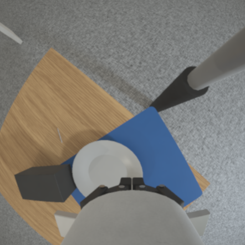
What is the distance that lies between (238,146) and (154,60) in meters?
1.234

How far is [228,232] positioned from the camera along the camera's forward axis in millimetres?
1082

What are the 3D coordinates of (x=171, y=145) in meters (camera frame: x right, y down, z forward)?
(0.133, 0.062, 0.364)

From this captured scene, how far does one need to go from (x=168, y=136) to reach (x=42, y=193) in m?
0.379

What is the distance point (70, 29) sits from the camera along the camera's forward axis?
1.231 meters

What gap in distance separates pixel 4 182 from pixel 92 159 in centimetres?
46.7

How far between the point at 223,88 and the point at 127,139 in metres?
1.295

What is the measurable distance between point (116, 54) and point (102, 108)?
3.297 feet

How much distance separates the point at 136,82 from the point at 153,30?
0.596 m

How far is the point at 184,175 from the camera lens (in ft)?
1.182

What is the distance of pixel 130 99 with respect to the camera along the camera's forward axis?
46.57 inches

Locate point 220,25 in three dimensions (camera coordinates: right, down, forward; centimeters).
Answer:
(115.6, -119.1, 109.4)

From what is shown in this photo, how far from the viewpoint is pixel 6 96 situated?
1.300 m

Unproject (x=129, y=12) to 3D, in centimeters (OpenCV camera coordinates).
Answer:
(5.7, -118.8, 118.0)

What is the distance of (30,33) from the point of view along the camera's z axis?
4.197ft

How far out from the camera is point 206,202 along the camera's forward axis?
1122 mm

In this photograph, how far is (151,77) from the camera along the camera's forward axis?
1168mm

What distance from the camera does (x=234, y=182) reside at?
109.4 cm
